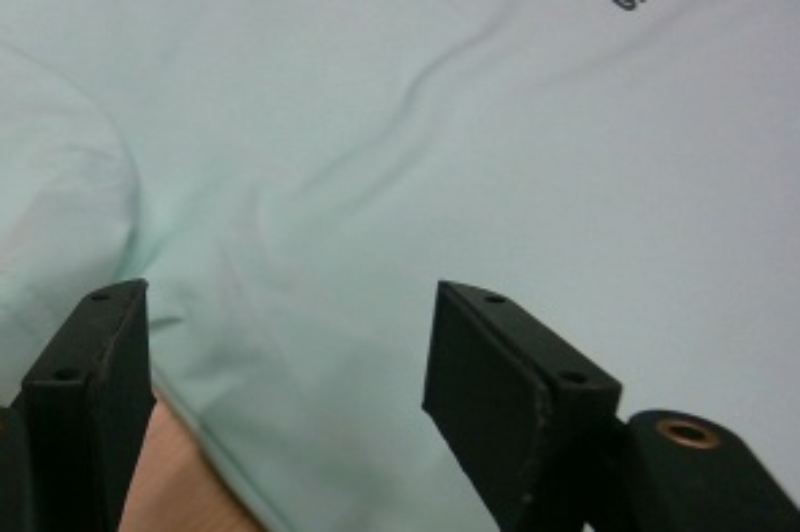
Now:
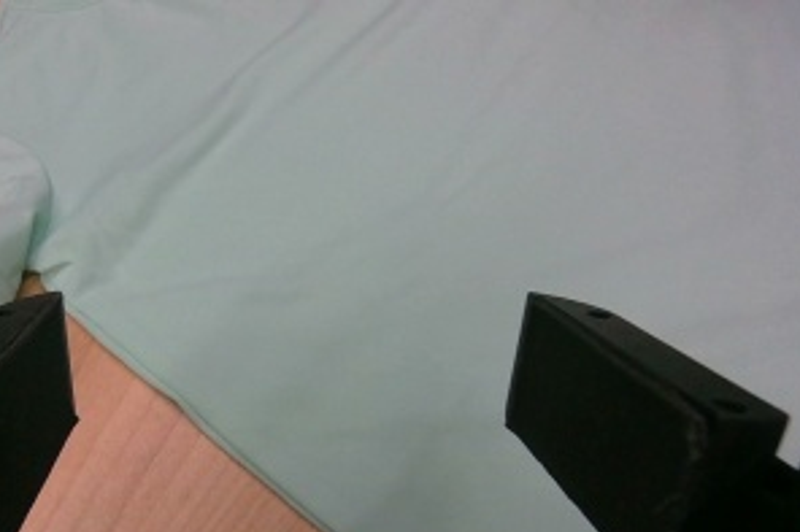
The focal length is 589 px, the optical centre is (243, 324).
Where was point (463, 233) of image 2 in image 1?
[264, 138]
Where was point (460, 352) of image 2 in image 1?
[218, 260]
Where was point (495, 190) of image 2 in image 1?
[313, 102]
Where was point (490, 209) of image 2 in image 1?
[301, 120]
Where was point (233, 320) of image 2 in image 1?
out of view
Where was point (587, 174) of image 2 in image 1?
[413, 106]
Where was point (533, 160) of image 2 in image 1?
[363, 82]
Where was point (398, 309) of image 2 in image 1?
[165, 202]
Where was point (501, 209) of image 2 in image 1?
[313, 122]
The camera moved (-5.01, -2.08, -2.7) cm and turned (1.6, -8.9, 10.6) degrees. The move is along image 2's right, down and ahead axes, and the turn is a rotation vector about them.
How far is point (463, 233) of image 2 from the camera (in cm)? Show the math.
Same point in image 1: (264, 138)
Lens distortion: small
With the camera's turn undone = (264, 138) rotated by (-1.6, 8.9, -10.6) degrees = (322, 144)
Shift in x = 322 − 463 = -141 px
Pixels from centre = 322 − 243 = 79 px
Depth = (focal length × move right − pixels from centre × move ahead) / shift = (589 × (-5.01) − 79 × (-2.7)) / (-141) = (-2950.89 − (-213.3)) / (-141) = -2737.59 / (-141) = 19.4 cm
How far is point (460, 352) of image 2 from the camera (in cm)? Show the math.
Same point in image 1: (218, 260)
Lens distortion: small
With the camera's turn undone = (218, 260) rotated by (-1.6, 8.9, -10.6) degrees = (299, 274)
Shift in x = 299 − 460 = -161 px
Pixels from centre = 299 − 243 = 56 px
Depth = (focal length × move right − pixels from centre × move ahead) / shift = (589 × (-5.01) − 56 × (-2.7)) / (-161) = (-2950.89 − (-151.2)) / (-161) = -2799.69 / (-161) = 17.4 cm
